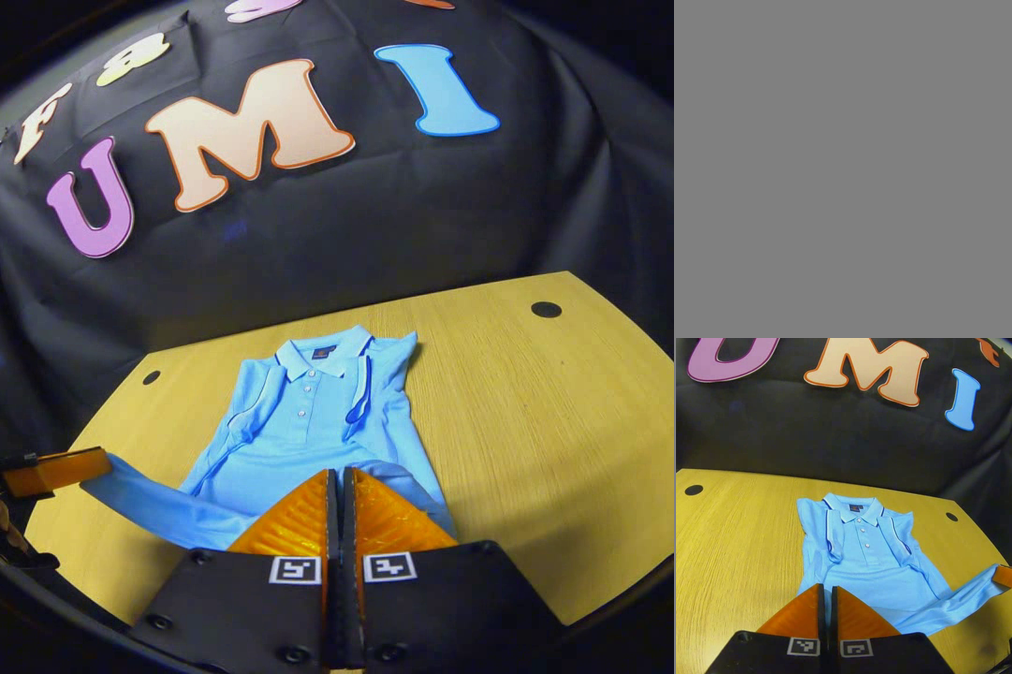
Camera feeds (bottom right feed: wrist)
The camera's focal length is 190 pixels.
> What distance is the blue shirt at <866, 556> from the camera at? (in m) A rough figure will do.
approximately 0.33 m
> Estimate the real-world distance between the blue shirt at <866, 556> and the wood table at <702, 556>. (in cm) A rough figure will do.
approximately 29 cm
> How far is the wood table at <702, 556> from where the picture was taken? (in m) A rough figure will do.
approximately 0.23 m
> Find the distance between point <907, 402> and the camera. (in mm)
approximately 437 mm
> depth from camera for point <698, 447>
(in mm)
approximately 395 mm
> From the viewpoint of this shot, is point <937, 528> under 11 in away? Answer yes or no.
no
